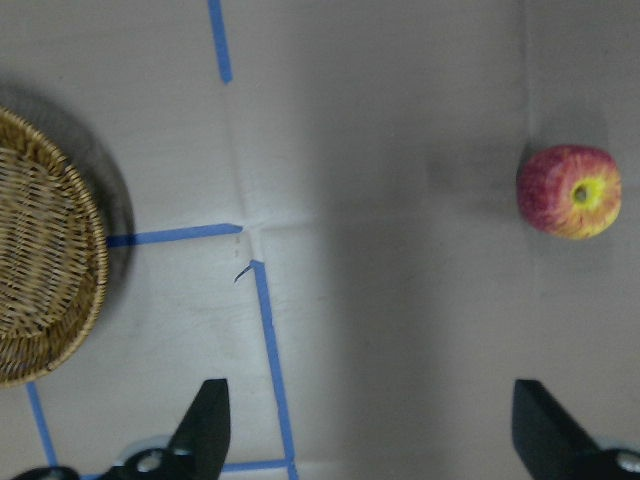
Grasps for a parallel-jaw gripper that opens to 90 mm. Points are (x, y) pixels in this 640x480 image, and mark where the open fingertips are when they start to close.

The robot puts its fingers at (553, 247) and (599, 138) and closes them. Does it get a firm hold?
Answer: Yes

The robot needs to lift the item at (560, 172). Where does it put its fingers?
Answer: [[542, 244], [575, 131]]

